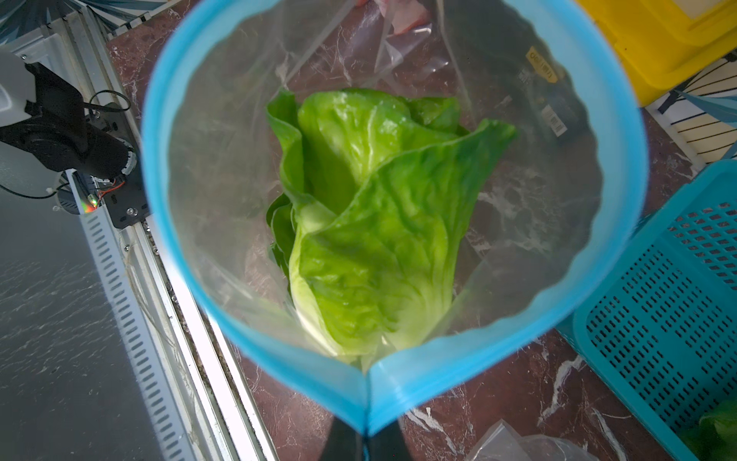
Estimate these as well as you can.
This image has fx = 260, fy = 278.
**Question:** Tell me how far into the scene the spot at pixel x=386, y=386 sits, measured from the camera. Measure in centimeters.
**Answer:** 8.1 centimetres

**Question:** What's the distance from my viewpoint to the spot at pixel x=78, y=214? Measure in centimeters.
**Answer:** 40.7 centimetres

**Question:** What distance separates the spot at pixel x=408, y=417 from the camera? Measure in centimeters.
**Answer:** 33.8 centimetres

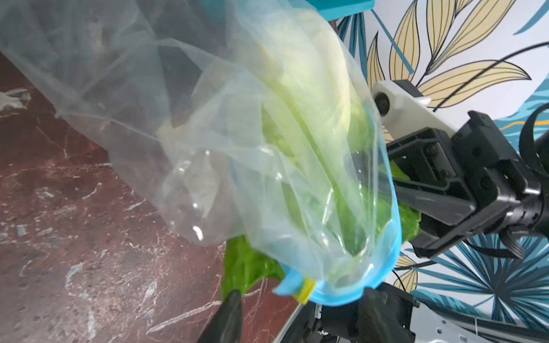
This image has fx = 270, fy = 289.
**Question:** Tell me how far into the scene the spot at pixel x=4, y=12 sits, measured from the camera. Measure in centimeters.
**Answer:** 18.3 centimetres

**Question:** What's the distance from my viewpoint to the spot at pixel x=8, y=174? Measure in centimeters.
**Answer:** 18.9 centimetres

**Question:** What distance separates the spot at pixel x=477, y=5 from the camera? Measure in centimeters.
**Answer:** 43.5 centimetres

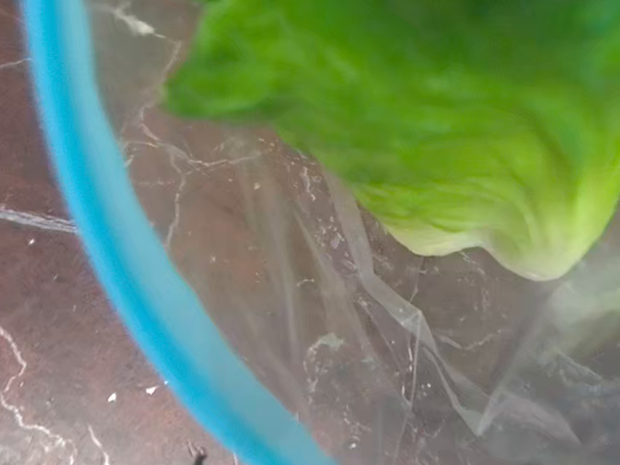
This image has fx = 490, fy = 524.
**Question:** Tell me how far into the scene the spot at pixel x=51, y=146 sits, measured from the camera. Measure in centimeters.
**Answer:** 23.1 centimetres

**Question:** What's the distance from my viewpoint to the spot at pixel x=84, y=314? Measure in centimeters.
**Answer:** 22.4 centimetres

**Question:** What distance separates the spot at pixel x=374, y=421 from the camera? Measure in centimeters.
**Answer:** 21.8 centimetres

